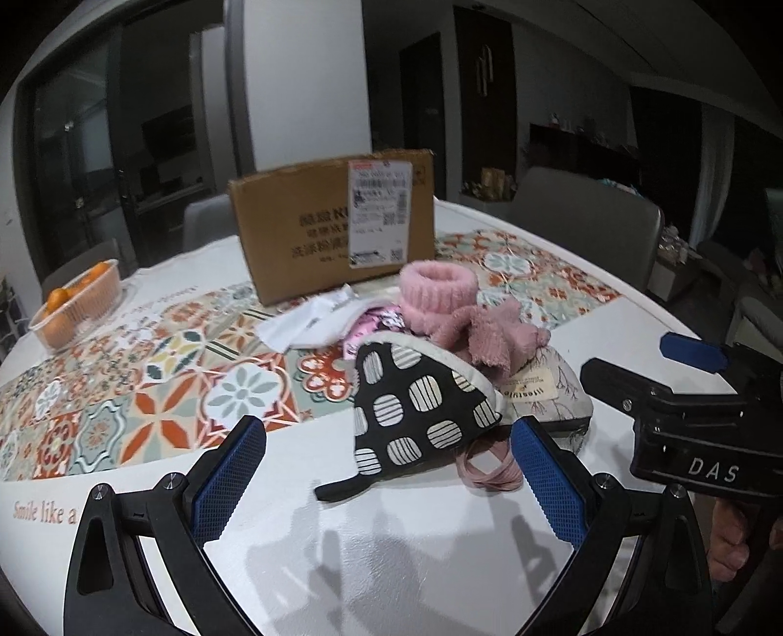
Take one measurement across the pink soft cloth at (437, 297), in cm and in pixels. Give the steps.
Physical span ≈ 6.7 cm
Endpoints: (401, 297), (476, 298)
Span in the image = √((476 - 401)² + (298 - 297)²) = 75 px
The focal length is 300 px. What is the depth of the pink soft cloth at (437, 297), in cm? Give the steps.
Depth = focal length · physical span / span in the image = 300 · 6.7 / 75 = 26.8 cm
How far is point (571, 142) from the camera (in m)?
2.32
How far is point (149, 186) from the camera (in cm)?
240.6
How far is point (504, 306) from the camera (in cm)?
24.4
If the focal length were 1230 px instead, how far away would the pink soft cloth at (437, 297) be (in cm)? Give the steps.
Depth = focal length · physical span / span in the image = 1230 · 6.7 / 75 = 109.9 cm
